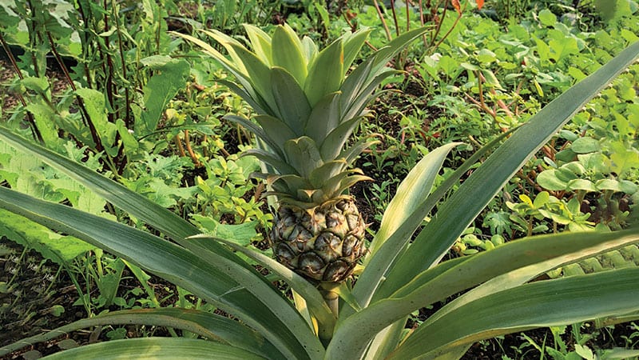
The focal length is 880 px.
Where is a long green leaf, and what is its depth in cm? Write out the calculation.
Position in the image: (409, 228)
Edges: (355, 294), (506, 132)
Size in pixels = √((506 - 355)² + (294 - 132)²) = 221 px
True size ≈ 23.0 cm
Depth = focal length × true size / size in pixels = 880 × 23.0 / 221 = 91.6 cm
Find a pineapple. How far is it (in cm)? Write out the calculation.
Position in the image: (308, 138)
Edges: (287, 25), (325, 284)
Size in pixels = √((325 - 287)² + (284 - 25)²) = 262 px
True size ≈ 27.6 cm
Depth = focal length × true size / size in pixels = 880 × 27.6 / 262 = 92.7 cm
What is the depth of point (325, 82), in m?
0.89
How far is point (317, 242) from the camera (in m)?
0.93
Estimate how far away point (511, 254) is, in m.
0.74
